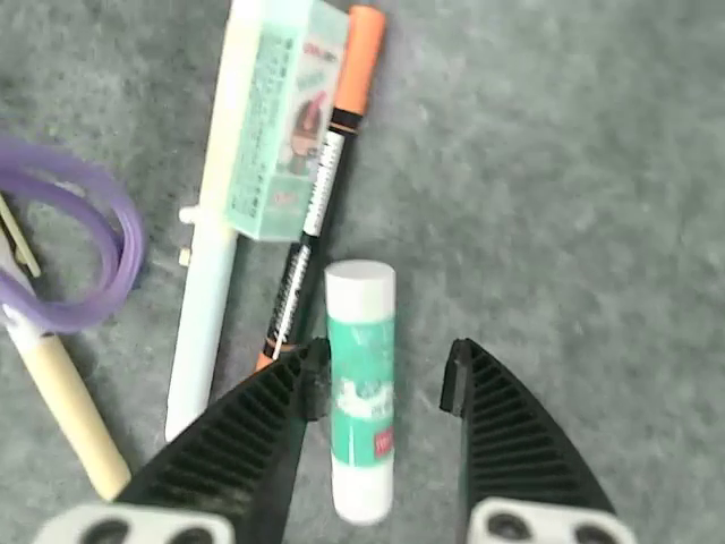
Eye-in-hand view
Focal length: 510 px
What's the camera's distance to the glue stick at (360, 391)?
Approximately 15.1 cm

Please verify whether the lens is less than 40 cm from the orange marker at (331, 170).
Yep

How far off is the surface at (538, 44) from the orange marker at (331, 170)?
Approximately 6.9 cm

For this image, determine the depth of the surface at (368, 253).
Approximately 15.8 cm

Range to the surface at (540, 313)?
Approximately 16.4 cm

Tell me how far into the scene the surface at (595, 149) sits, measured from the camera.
Approximately 15.2 cm

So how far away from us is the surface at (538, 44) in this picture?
Approximately 14.5 cm

